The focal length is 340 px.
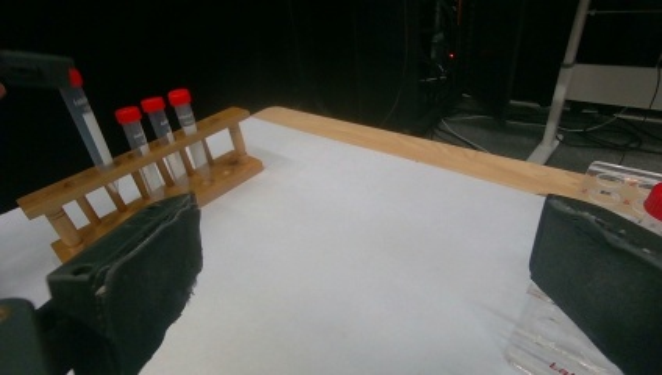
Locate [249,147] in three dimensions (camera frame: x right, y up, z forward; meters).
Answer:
(-0.127, 0.061, 0.529)

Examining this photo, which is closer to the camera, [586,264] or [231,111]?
[586,264]

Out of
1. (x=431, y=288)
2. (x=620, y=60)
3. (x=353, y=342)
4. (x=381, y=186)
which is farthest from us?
(x=620, y=60)

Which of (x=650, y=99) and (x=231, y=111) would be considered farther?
(x=650, y=99)

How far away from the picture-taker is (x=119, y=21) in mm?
1006

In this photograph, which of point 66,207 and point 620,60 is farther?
point 620,60

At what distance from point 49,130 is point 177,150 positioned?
836mm

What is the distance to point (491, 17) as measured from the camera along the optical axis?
158.5cm

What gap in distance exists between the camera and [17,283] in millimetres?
335

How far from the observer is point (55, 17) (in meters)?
0.886

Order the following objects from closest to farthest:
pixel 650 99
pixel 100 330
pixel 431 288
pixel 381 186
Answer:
pixel 100 330, pixel 431 288, pixel 381 186, pixel 650 99

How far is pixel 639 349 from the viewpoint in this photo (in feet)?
0.202

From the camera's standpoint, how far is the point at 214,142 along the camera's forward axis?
56.0cm

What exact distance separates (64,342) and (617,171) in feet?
1.082

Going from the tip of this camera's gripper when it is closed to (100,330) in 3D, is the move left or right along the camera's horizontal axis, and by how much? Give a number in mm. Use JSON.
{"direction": "left", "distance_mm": 47}

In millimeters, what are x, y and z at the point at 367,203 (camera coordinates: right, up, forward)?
(41, -19, 375)

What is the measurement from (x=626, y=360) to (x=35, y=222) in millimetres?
558

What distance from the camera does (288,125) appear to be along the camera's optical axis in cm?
63.7

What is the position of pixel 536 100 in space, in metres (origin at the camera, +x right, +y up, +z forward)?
(1.177, 0.492, 1.927)

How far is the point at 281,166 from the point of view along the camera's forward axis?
0.470 m

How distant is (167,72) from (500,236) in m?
1.213

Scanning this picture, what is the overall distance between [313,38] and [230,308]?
4.909 feet

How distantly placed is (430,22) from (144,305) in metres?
2.109

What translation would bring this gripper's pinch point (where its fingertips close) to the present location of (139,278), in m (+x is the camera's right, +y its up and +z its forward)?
(-0.045, -0.011, -0.048)

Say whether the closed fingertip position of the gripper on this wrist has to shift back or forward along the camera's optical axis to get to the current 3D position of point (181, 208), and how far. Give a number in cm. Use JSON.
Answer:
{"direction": "back", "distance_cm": 3.2}

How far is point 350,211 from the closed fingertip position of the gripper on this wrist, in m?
0.257

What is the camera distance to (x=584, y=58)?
1567 millimetres
